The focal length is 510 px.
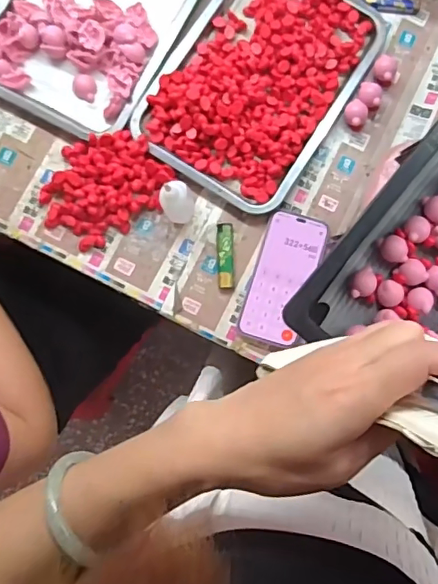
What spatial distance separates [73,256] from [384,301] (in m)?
0.384

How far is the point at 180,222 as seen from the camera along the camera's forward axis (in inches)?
25.70

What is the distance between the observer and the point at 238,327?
628 mm

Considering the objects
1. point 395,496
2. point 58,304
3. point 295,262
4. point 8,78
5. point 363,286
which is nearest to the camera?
point 395,496

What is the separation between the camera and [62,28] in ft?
2.196

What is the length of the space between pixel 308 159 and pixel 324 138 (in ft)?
0.133

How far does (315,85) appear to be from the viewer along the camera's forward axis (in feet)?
2.063

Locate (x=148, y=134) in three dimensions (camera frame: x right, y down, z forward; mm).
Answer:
(-84, -198, 651)

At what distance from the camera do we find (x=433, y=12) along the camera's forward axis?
2.115 ft

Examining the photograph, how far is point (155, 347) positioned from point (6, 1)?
894 mm

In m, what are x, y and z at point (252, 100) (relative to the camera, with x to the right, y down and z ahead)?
(0.045, -0.244, 0.637)

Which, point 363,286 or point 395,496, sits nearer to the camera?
point 395,496

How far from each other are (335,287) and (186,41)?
1.247 feet

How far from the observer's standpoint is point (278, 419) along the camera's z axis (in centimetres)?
22.9

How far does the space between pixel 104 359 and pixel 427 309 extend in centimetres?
50.0

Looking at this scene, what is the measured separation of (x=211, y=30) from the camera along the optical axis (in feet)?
2.172

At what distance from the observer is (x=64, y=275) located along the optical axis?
0.762 m

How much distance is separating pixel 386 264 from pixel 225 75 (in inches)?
12.28

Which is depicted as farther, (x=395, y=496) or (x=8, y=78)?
(x=8, y=78)

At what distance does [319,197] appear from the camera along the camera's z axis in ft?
2.085

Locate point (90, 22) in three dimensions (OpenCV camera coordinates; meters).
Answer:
(-0.155, -0.337, 0.655)

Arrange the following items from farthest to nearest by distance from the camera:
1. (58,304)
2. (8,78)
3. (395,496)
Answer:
(58,304)
(8,78)
(395,496)
